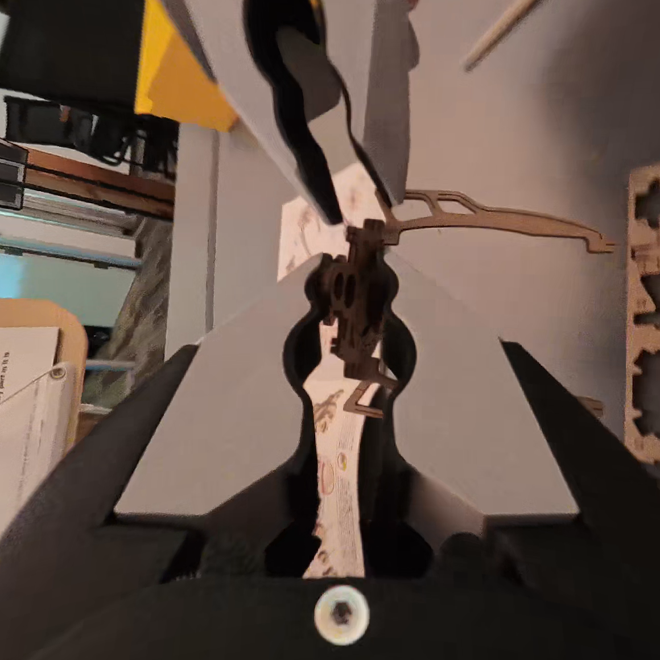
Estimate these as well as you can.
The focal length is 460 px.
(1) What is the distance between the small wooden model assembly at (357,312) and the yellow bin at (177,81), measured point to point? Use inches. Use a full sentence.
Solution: distance from the small wooden model assembly at (357,312) to the yellow bin at (177,81) is roughly 17.8 inches
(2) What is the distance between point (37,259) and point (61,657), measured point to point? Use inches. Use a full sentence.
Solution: distance from point (37,259) to point (61,657) is roughly 183.0 inches
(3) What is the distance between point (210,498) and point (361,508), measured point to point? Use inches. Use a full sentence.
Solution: distance from point (210,498) to point (361,508) is roughly 8.9 inches
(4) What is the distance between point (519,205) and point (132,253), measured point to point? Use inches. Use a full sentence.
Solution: distance from point (519,205) to point (132,253) is roughly 179.2 inches
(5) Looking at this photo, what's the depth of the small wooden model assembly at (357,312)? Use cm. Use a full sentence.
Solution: The range from the camera to the small wooden model assembly at (357,312) is 13.5 centimetres.
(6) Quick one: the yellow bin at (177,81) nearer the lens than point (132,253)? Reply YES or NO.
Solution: YES
